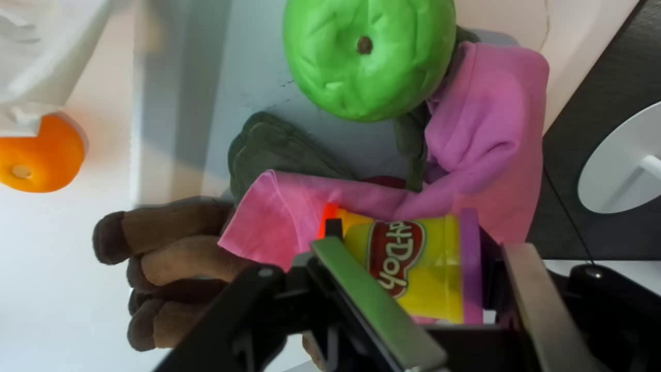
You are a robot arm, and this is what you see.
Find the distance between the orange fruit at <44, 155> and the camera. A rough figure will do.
around 0.35 meters

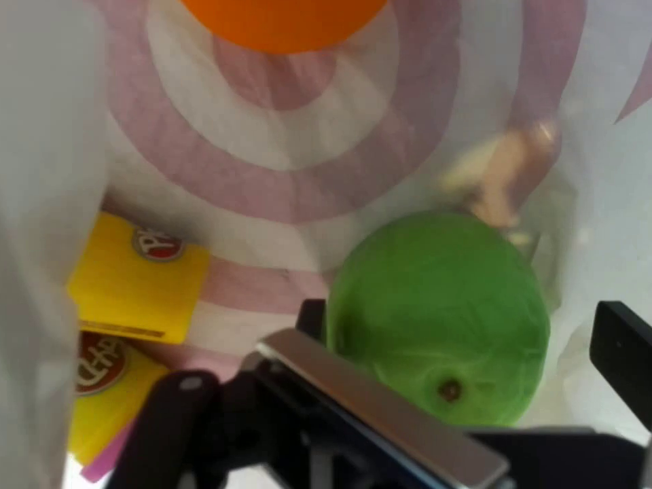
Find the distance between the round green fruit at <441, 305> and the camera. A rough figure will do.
around 0.14 meters

